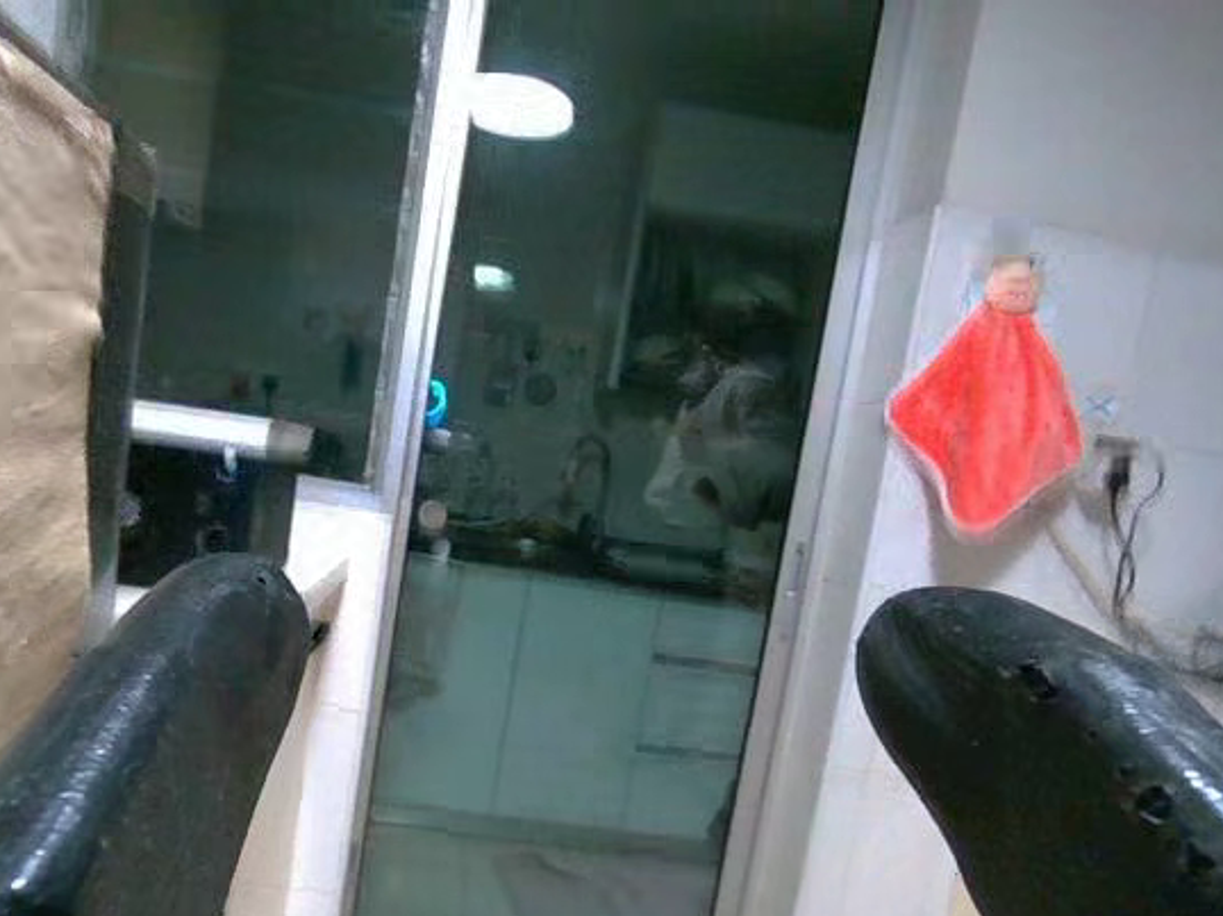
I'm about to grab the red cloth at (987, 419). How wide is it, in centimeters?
18.3 centimeters
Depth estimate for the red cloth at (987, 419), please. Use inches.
41.9 inches
